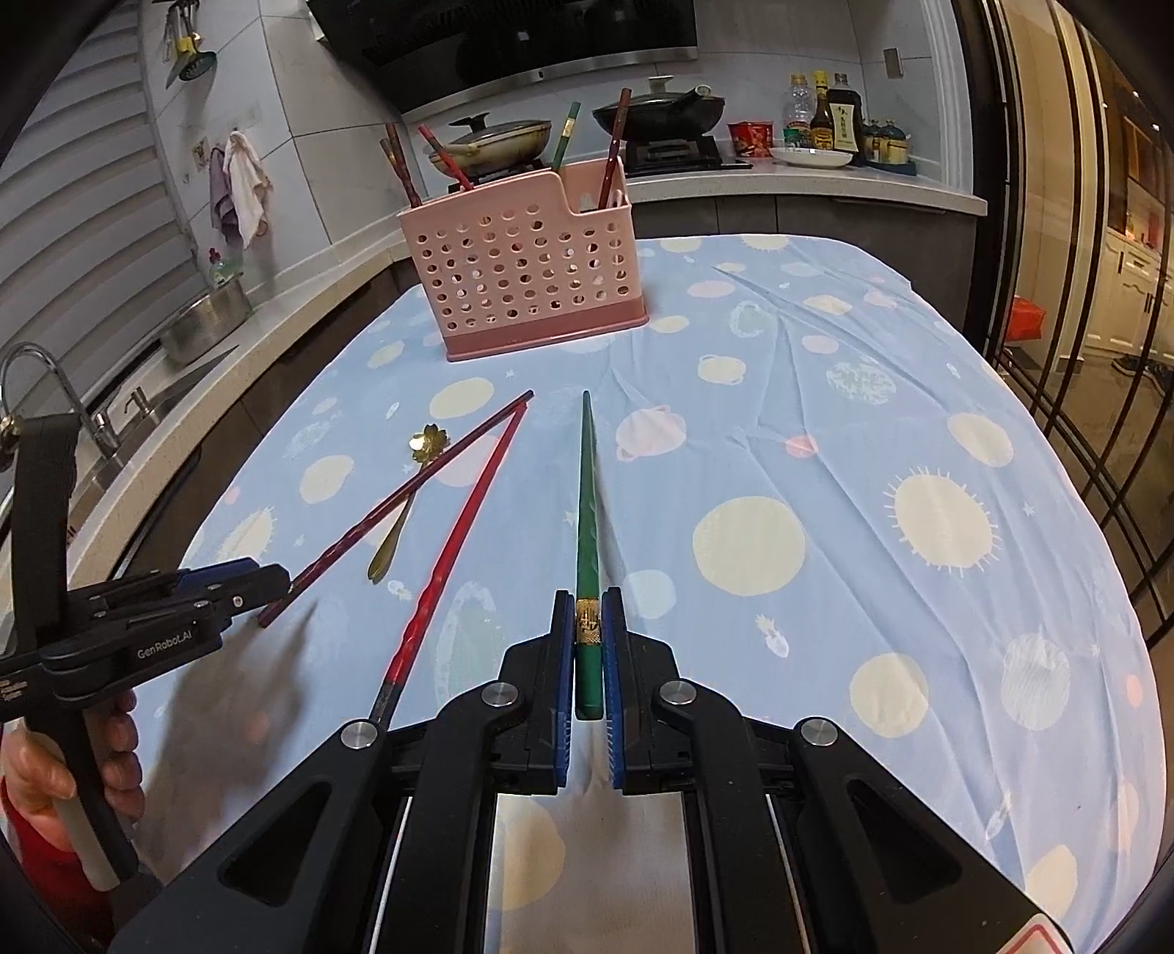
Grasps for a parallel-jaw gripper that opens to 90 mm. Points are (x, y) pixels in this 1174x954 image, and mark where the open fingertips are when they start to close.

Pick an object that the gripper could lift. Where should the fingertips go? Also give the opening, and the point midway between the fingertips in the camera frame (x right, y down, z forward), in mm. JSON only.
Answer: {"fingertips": [[404, 466], [456, 426]], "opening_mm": 46, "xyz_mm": [-106, -32, 291]}

